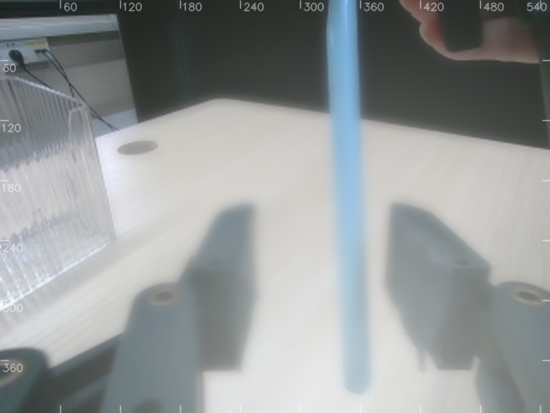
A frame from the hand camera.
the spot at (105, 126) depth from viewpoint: 166.7 centimeters.
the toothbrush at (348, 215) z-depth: 9.0 centimeters.
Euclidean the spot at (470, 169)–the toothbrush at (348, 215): 36.9 centimeters.
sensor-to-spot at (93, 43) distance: 153.7 centimeters.
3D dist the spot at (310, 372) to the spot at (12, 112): 28.0 centimeters.
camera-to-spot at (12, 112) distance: 28.5 centimeters.
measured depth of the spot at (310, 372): 19.0 centimeters.
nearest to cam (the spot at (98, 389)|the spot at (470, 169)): The spot at (98, 389).
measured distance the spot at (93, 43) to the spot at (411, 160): 155.0 centimeters.
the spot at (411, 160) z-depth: 42.3 centimeters.
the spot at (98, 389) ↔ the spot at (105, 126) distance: 179.4 centimeters.
